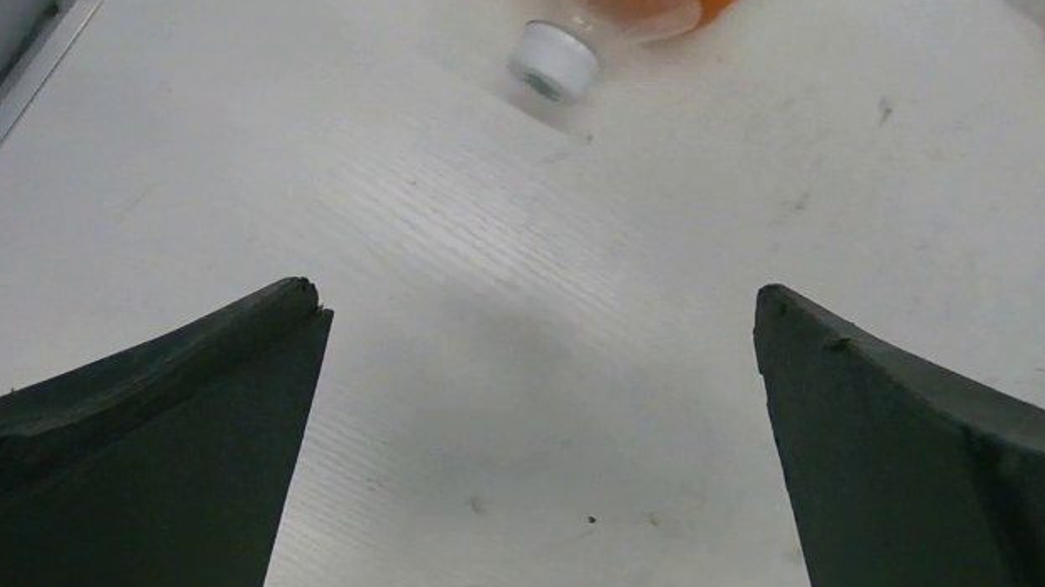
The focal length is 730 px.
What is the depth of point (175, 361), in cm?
9.7
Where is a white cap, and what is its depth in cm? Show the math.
Location: (551, 61)
Edges: (520, 40), (588, 86)
Apparent span = sqrt((588 - 520)**2 + (86 - 40)**2) = 82 px
Real span ~ 2.9 cm
Distance = focal length * real span / apparent span = 730 * 2.9 / 82 = 25.8 cm
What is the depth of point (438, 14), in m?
0.30
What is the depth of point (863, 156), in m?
0.32
